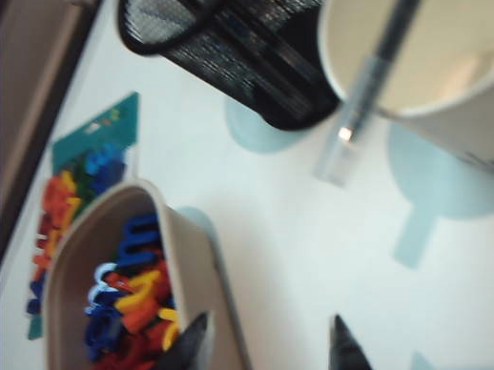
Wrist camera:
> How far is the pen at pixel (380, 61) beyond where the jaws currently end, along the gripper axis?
Along the tool axis, the pen at pixel (380, 61) sits beyond the tool tip by 5.0 centimeters.
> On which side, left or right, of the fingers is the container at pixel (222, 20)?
To line up with the container at pixel (222, 20), the gripper must shift left.
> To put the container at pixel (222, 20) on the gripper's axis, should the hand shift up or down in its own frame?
For pointing at the container at pixel (222, 20), the required vertical shift in the gripper frame is up.
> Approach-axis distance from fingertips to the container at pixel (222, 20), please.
Projected onto the approach axis, the distance from the fingertips to the container at pixel (222, 20) comes to 11.2 centimeters.
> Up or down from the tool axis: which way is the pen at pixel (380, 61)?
In the tool frame, pointing straight at the pen at pixel (380, 61) requires the gripper to move up.
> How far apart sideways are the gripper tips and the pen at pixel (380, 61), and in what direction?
The sideways correction needed to align the end effector with the pen at pixel (380, 61) is 2.7 centimeters right.
